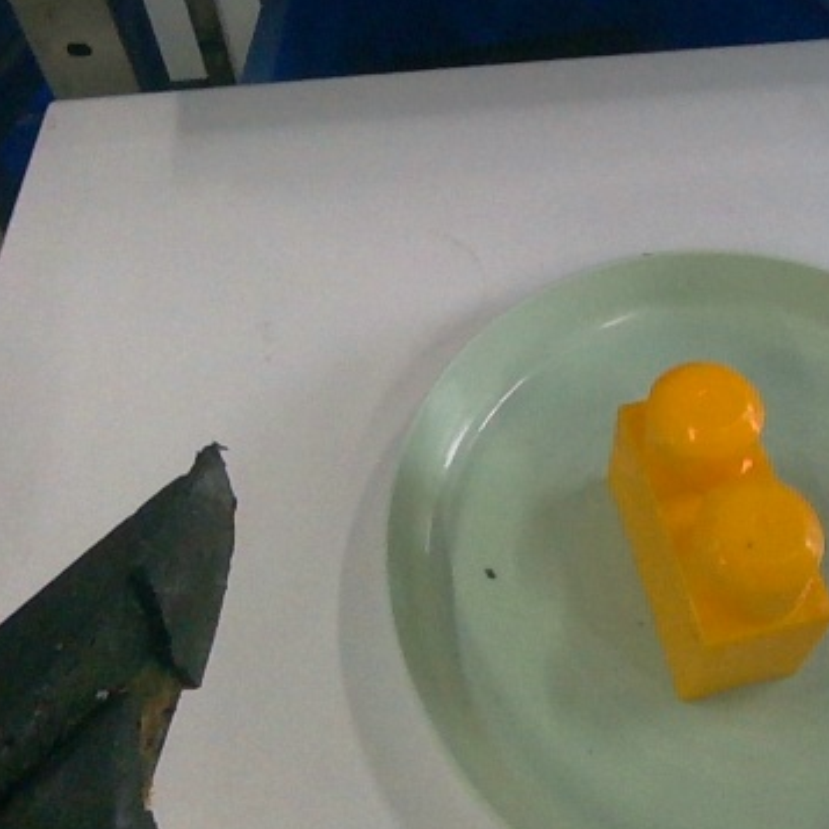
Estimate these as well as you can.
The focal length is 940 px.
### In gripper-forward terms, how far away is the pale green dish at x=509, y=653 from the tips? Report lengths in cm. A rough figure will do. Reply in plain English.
Measured along the approach axis, the fingertips are short of the pale green dish at x=509, y=653 by 8 centimeters.

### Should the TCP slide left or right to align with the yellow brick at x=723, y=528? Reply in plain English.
Compared with the jaws, the yellow brick at x=723, y=528 is off to the right.

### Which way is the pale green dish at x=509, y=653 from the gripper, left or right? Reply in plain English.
To line up with the pale green dish at x=509, y=653, the gripper must shift left.

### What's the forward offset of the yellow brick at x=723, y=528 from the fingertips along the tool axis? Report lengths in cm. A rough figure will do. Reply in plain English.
Looking down the gripper's axis, the fingertips are behind the yellow brick at x=723, y=528 by 7 centimeters.

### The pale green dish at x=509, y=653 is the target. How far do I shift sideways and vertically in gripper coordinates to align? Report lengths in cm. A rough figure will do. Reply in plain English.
To center the pale green dish at x=509, y=653 on the tool axis, the gripper moves 1 centimeter to the left and 12 centimeters down.

